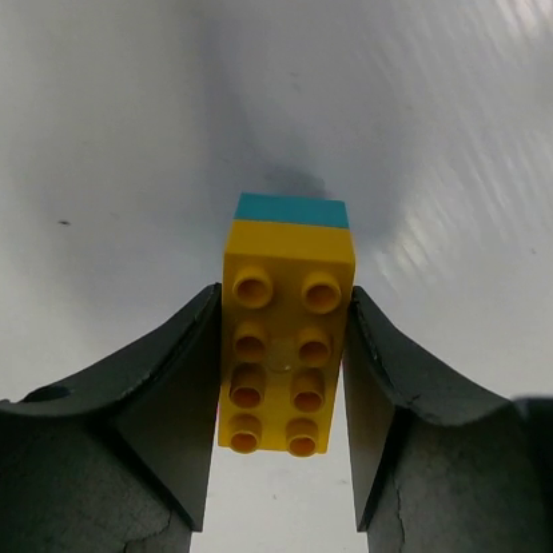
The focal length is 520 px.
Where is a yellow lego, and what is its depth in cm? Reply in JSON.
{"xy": [290, 251], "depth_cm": 12.5}
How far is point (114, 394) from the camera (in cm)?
7.5
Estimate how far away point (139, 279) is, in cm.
18.3
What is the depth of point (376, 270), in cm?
17.6
